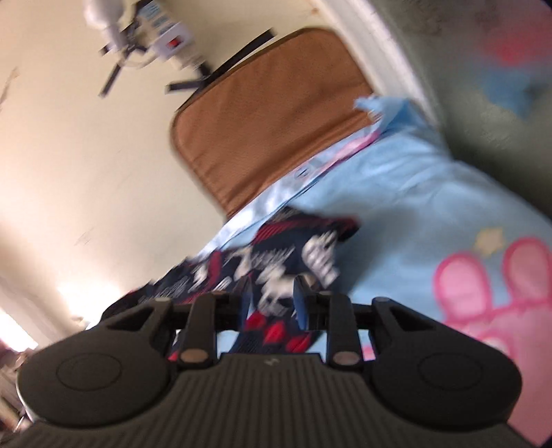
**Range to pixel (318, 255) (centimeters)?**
~20.2 cm

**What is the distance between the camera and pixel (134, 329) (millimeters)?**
~70 mm

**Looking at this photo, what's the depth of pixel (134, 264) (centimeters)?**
~59.9 cm

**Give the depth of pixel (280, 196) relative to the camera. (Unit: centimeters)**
~42.5 cm

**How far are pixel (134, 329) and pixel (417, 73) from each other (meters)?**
~0.479 m

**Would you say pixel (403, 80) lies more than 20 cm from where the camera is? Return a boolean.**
true

